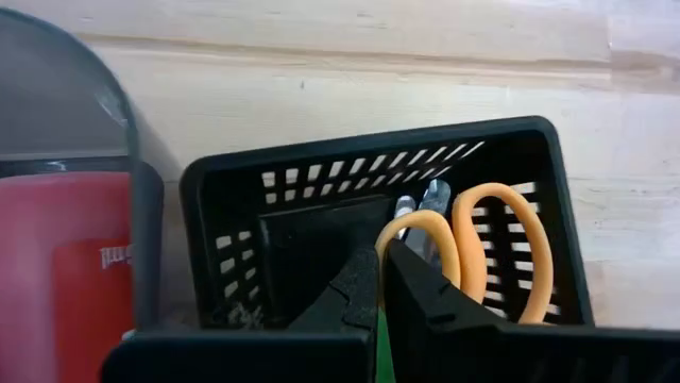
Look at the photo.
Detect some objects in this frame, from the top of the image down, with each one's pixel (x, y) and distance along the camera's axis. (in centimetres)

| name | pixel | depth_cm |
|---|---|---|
| black plastic basket | [268, 230] | 13.9 |
| orange-handled scissors | [461, 250] | 10.8 |

